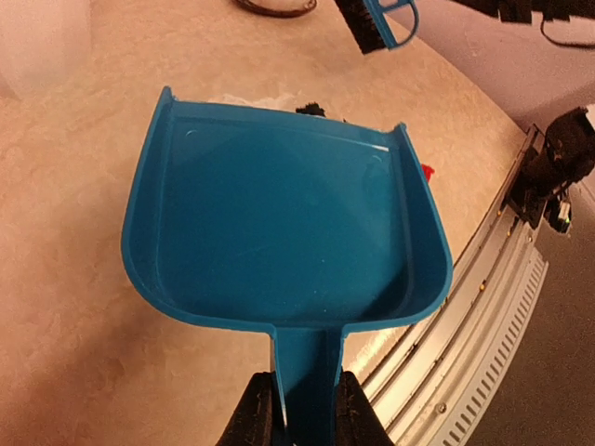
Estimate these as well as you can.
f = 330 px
Give me the range from the camera to the pan at <280, 224>. Report lengths in centimetres. Use a full sentence.
Answer:
From the viewpoint of this photo, the pan at <280, 224> is 12.9 cm away.
How long would a straight line from the pan at <280, 224> to the spot at <256, 364> be in centimetres? Use a full sentence.
Answer:
From the pan at <280, 224> to the spot at <256, 364> it is 16.1 cm.
From this vantage point, how far off is the spot at <132, 393> in centimetres? Use a full sentence.
Answer:
The distance from the camera to the spot at <132, 393> comes out to 20.7 cm.
Depth of the spot at <256, 364> from the viewer in centimetres? Use a full sentence.
Answer:
From where the picture was taken, the spot at <256, 364> is about 24.2 cm away.
By what amount is the spot at <482, 129> deeper than the spot at <553, 407> in centimetres? Use a full sentence.
Answer:
Measured from the camera, the spot at <482, 129> sits behind the spot at <553, 407> by 20.1 cm.
Distance of the spot at <482, 129> relative to the spot at <132, 393> in centimetres? Use a full sentence.
Answer:
Going straight from the spot at <132, 393> to the spot at <482, 129> covers 58.6 cm.
As seen in the photo, which lies farther from the camera: the spot at <565, 197> or the spot at <258, 267>? Use a full sentence.
Answer:
Comparing the spot at <258, 267> and the spot at <565, 197>, the more distant object is the spot at <565, 197>.
Tell me how far into the scene the spot at <174, 344> sits, measured from the camera. Report lengths in centimetres. Use a full sentence.
Answer:
Seen from the camera, the spot at <174, 344> lies at a depth of 23.4 cm.
